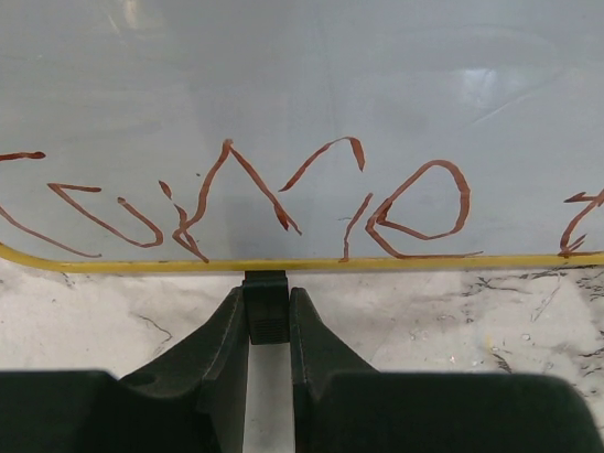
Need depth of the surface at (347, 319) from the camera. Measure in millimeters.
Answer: ~155 millimeters
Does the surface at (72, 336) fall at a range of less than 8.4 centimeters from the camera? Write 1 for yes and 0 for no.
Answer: 0
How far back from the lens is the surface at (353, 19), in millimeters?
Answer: ~62 millimeters
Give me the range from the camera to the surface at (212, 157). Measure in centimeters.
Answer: ~8.7 centimeters
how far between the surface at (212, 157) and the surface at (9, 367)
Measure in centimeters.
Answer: ~12.9 centimeters
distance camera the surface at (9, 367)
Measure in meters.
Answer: ~0.153 meters
